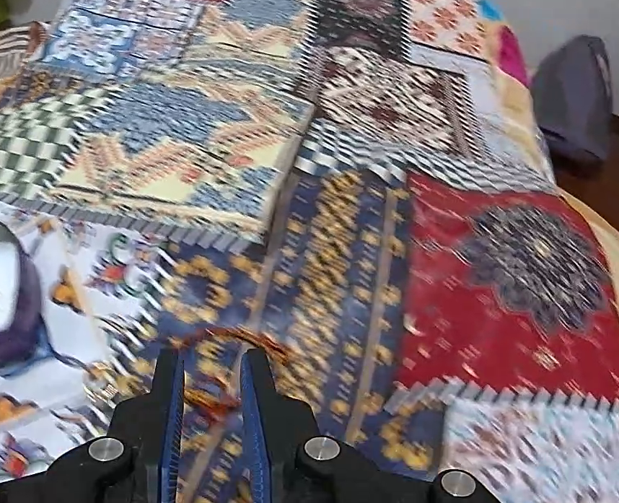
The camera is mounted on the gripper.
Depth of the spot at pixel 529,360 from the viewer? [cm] 21.4
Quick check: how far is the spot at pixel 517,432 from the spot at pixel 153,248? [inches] 9.4
